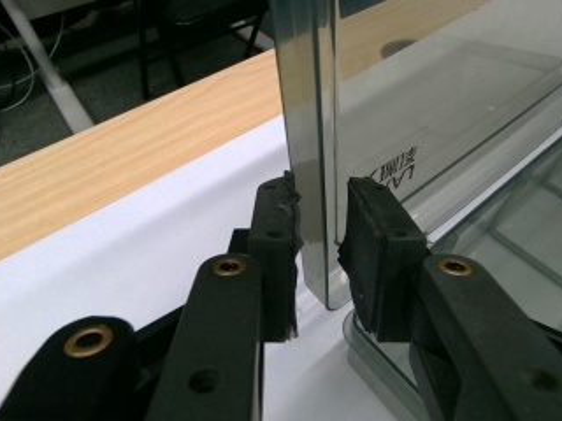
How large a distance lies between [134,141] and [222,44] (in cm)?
146.8

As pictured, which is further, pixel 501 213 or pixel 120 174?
pixel 120 174

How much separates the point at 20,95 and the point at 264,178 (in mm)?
1539

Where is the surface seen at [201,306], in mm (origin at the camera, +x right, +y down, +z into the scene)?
(-13, 16, 64)

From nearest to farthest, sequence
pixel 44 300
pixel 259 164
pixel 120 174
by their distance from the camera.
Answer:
pixel 44 300 < pixel 259 164 < pixel 120 174

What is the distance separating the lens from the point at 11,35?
1424mm

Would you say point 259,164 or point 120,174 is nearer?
point 259,164

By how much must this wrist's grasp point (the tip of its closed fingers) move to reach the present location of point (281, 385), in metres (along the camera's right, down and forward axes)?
(-0.014, 0.065, 0.034)

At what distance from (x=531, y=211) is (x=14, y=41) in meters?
1.838

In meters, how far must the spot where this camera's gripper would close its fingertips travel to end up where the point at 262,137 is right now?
0.132

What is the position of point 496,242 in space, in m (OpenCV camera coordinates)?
(0.101, 0.015, 0.175)

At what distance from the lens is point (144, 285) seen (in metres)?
0.175

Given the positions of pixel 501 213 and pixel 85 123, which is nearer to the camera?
pixel 501 213

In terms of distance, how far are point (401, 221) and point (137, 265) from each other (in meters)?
0.137

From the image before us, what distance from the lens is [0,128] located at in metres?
1.282

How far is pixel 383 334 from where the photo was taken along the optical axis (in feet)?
0.283

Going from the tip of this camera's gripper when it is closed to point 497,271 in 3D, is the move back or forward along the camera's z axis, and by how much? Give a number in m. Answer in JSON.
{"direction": "forward", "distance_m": 0.055}

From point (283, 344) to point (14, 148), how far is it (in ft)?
4.546

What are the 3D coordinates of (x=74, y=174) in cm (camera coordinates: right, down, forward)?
(-13.3, -2.3, 25.0)

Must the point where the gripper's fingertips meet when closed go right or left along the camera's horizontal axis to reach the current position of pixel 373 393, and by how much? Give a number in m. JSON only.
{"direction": "right", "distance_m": 0.020}

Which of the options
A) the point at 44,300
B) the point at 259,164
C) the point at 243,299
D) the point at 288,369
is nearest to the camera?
the point at 243,299

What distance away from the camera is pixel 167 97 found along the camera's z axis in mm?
298

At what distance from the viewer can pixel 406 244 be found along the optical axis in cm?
7.8

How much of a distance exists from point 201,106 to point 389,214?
0.767 ft

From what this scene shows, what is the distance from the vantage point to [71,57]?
154.4 cm

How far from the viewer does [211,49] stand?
155.9cm

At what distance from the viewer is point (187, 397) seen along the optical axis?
0.156 feet
